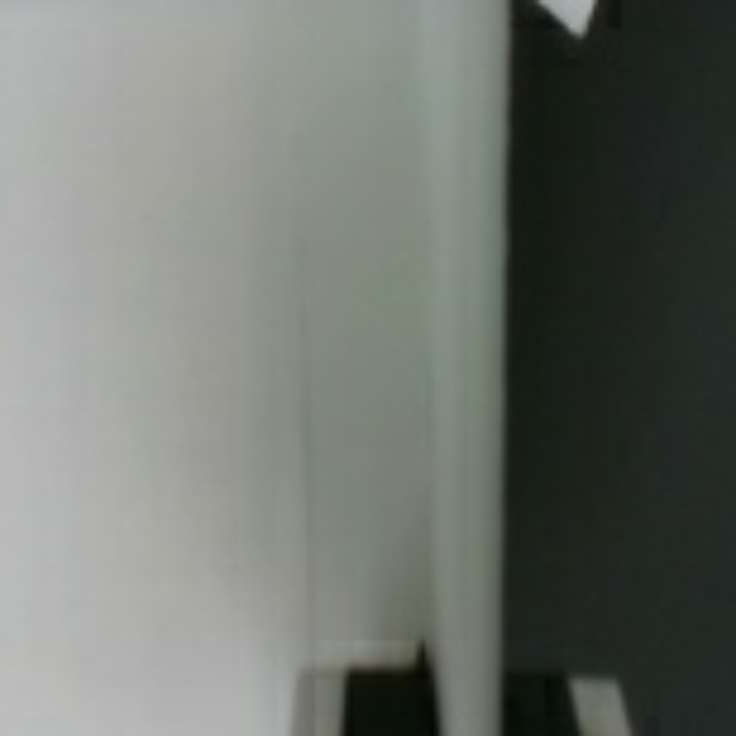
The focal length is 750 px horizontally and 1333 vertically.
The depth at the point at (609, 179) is 6.9 inches.
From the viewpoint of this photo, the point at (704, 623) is 7.7 inches away.
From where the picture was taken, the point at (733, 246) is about 7.0 inches away.
